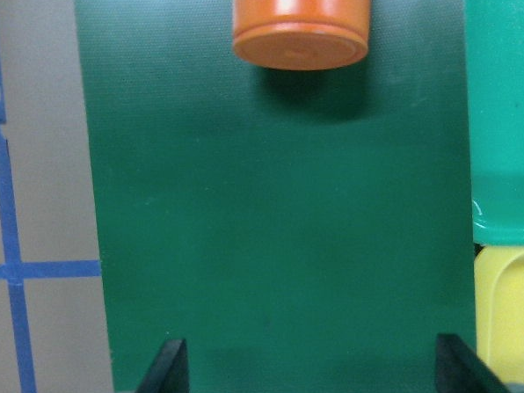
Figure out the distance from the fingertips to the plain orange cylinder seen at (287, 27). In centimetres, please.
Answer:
11.5 centimetres
